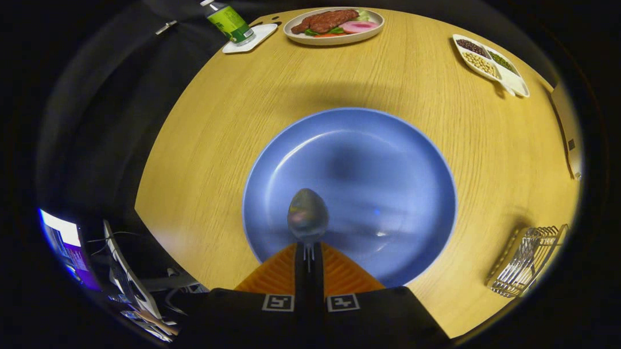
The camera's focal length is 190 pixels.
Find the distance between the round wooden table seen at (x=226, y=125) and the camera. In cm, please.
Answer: 27.2
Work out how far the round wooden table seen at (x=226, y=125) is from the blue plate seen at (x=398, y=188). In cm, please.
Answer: 26.6
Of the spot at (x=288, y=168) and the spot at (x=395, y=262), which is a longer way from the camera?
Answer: spot at (x=288, y=168)
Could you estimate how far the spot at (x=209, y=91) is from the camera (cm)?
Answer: 32.0
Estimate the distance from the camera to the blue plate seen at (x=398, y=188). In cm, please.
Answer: 16.8
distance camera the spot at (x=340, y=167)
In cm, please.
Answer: 19.1
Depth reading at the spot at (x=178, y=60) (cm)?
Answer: 49.0
